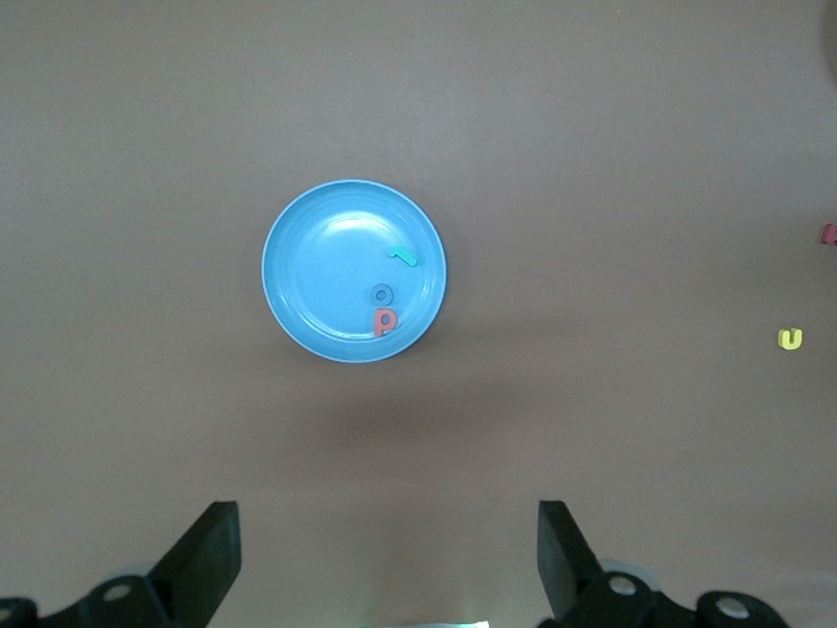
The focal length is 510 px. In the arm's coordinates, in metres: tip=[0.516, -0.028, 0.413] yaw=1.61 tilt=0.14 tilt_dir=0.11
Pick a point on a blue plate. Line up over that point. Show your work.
Blue plate: pixel (353, 261)
Going straight down, the gripper lands at: (409, 290)
Gap right in the image ≈ -0.061 m
Gap up in the image ≈ 0.034 m
Image right, in the arm's axes = (cos(yaw), sin(yaw)) = (cos(1.61), sin(1.61)) = (-0.039, 0.999)
Image up, in the arm's axes = (-sin(yaw), cos(yaw)) = (-0.999, -0.039)
Move = gap right * image right + gap up * image up = -0.061 * (-0.039, 0.999) + 0.034 * (-0.999, -0.039) = (-0.032, -0.062) m
Goal = tip + move = (0.516, -0.028) + (-0.032, -0.062) = (0.484, -0.090) m
Length of the move = sqrt((-0.032)^2 + (-0.062)^2) = 0.070 m
Lined up to begin with (within 0.02 m)? 0.070 >= 0.02, so no
